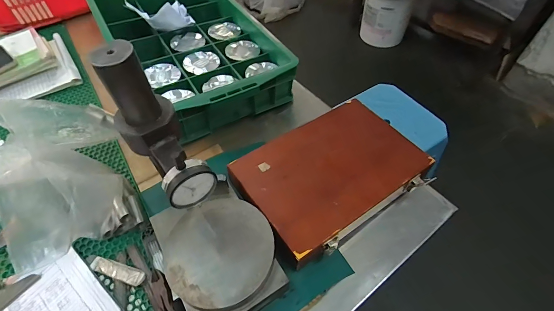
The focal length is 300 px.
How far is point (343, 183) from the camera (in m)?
0.494
